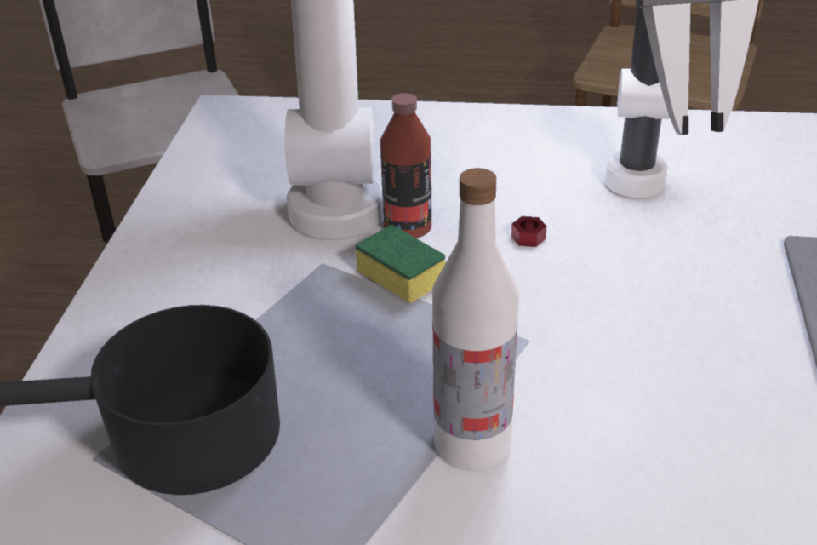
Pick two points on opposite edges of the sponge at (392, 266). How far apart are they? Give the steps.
Actual size: about 7.0 cm
Opposite edges: (382, 286), (410, 236)
Size in the image = sqrt((410 - 382)^2 + (286 - 236)^2) = 57 px
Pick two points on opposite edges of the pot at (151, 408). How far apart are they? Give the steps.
Actual size: about 17.8 cm
Opposite edges: (116, 332), (191, 494)
Size in the image = sqrt((191 - 116)^2 + (494 - 332)^2) = 179 px
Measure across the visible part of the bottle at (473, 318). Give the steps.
Actual size: about 7.4 cm
Opposite edges: (432, 318), (517, 318)
Size in the image = 517 - 432 = 85 px
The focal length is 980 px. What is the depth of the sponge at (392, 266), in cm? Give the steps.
Depth = focal length * actual size / size in the image = 980 * 7.0 / 57 = 120.4 cm
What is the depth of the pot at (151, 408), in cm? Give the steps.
Depth = focal length * actual size / size in the image = 980 * 17.8 / 179 = 97.5 cm
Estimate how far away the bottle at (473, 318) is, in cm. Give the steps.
Depth = focal length * actual size / size in the image = 980 * 7.4 / 85 = 85.3 cm
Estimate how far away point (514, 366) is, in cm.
89.3
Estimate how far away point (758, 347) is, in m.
1.071
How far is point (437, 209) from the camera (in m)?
1.309
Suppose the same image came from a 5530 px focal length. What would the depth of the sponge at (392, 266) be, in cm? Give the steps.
Depth = focal length * actual size / size in the image = 5530 * 7.0 / 57 = 679.1 cm
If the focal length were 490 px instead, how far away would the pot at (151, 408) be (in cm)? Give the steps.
Depth = focal length * actual size / size in the image = 490 * 17.8 / 179 = 48.7 cm
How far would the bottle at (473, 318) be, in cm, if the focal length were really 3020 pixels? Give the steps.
Depth = focal length * actual size / size in the image = 3020 * 7.4 / 85 = 262.9 cm
